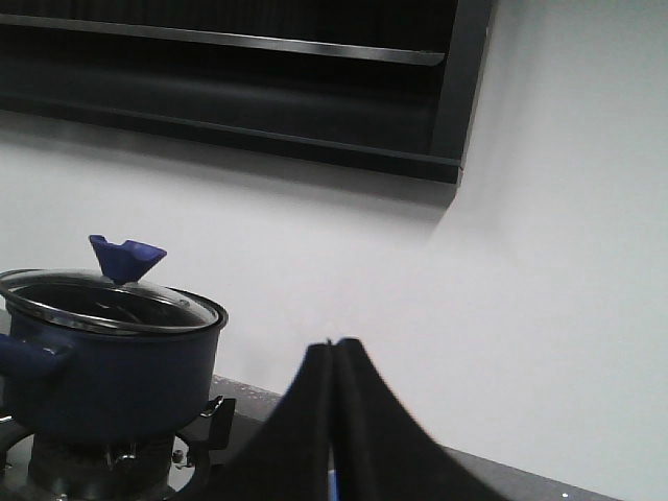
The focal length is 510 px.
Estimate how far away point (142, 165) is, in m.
0.745
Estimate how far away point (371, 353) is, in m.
0.639
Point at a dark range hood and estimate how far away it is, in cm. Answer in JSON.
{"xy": [365, 84], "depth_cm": 59.9}
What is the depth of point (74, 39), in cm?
73.6
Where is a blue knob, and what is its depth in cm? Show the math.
Pixel: (126, 261)
Edge pixels: (121, 284), (128, 240)
Span in the image = sqrt((128 - 121)**2 + (284 - 240)**2) = 45 px
True span ~ 3.7 cm
Depth = focal length * true span / span in the image = 510 * 3.7 / 45 = 41.9 cm
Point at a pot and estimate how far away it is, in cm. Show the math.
Pixel: (108, 354)
Edge pixels: (113, 244), (113, 443)
Span in the image = 443 - 244 = 199 px
True span ~ 14.8 cm
Depth = focal length * true span / span in the image = 510 * 14.8 / 199 = 37.9 cm
